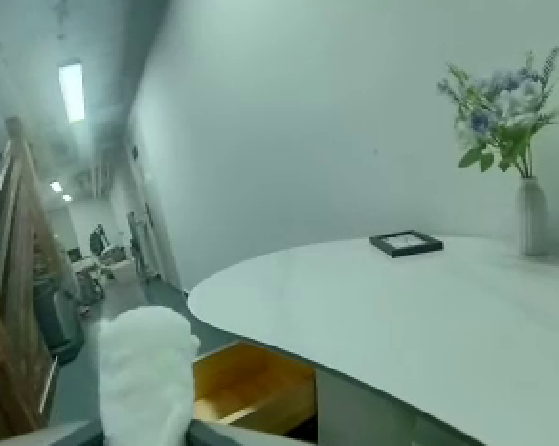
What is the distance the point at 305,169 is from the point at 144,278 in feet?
11.835

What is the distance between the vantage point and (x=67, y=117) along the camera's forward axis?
7.926ft

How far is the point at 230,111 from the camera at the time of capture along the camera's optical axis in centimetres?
137.5

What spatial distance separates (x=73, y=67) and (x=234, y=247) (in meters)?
1.806

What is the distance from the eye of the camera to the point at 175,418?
2.93 inches

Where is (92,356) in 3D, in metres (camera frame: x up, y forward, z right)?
(-1.004, 1.693, -1.340)

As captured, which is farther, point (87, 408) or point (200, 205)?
point (200, 205)

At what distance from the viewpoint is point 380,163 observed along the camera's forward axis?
846mm

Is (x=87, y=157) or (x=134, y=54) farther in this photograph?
(x=87, y=157)

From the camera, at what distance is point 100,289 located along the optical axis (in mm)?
3509

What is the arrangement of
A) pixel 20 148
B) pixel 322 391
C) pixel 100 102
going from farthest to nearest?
pixel 100 102, pixel 20 148, pixel 322 391

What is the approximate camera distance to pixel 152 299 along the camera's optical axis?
3.017 m

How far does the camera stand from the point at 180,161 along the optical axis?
6.827 feet

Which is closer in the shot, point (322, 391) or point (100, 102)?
point (322, 391)

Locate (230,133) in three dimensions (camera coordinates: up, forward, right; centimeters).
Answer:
(44.0, 143.0, -21.5)

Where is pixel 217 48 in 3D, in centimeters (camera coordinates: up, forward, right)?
(81.7, 130.0, -22.6)

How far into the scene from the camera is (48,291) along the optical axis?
1.586 m

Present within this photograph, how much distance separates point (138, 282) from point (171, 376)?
4418 millimetres

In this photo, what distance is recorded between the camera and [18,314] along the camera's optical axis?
3.553ft

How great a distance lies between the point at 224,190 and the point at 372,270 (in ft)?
3.893

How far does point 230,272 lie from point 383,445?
1.647 feet

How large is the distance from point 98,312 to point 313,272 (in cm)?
310.6

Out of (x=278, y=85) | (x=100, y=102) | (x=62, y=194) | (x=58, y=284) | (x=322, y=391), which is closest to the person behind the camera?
(x=322, y=391)
